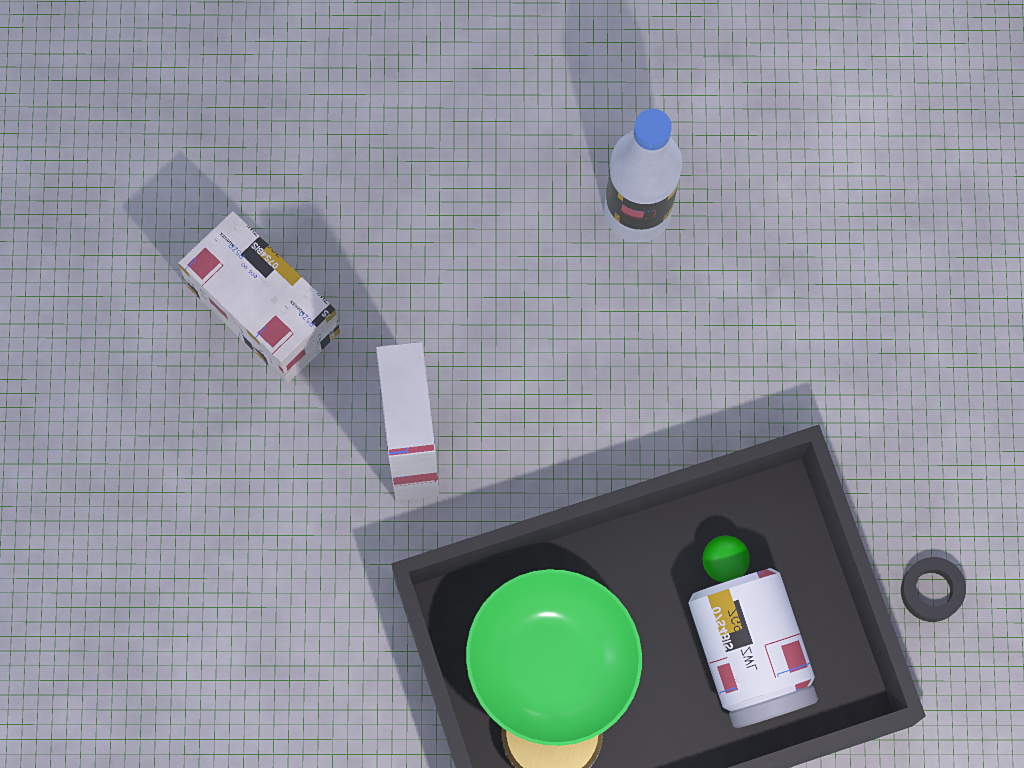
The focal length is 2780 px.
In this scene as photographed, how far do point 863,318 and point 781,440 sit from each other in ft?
0.554

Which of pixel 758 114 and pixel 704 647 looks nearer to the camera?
pixel 704 647

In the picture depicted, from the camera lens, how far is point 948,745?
2367 millimetres

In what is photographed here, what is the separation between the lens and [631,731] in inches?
93.07

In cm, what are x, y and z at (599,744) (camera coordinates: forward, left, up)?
(232.8, -7.3, -30.1)

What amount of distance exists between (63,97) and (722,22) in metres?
0.597

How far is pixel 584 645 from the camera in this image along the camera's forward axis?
234.3 cm

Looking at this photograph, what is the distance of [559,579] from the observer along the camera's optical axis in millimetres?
2330

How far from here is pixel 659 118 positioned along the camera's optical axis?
2252 mm

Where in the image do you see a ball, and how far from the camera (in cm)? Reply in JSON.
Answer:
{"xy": [726, 558], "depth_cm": 234.2}

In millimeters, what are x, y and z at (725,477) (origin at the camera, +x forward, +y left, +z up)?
(2385, -183, -80)

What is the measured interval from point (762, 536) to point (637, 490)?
0.135 m

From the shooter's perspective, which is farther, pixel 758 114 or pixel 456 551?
pixel 758 114

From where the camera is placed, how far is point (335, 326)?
7.922 feet

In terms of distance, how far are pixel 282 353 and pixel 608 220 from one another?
0.320 meters

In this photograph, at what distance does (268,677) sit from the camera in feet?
7.790

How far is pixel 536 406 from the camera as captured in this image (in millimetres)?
2432
